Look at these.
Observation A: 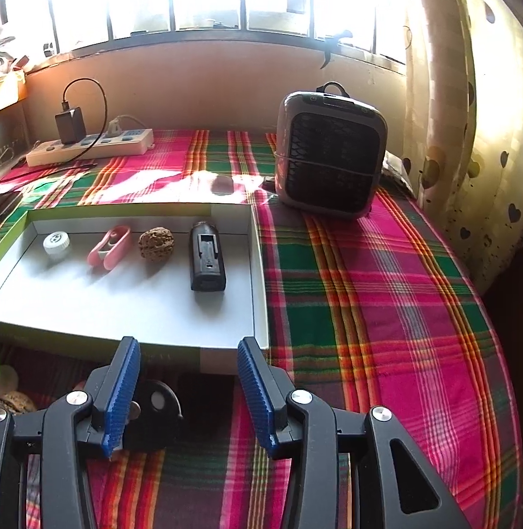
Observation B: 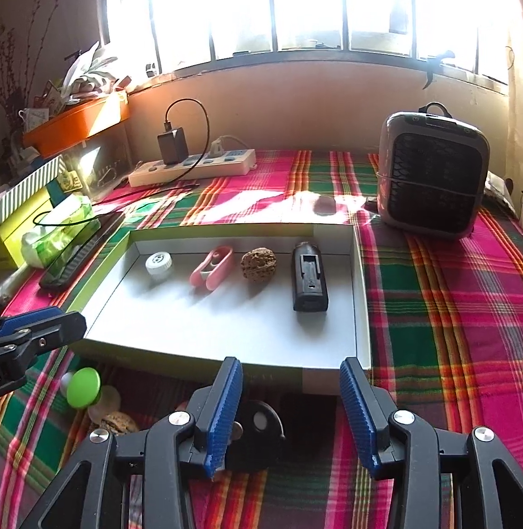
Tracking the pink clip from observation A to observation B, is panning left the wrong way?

yes

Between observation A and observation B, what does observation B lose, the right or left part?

right

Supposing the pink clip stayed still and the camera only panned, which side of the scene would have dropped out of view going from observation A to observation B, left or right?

right

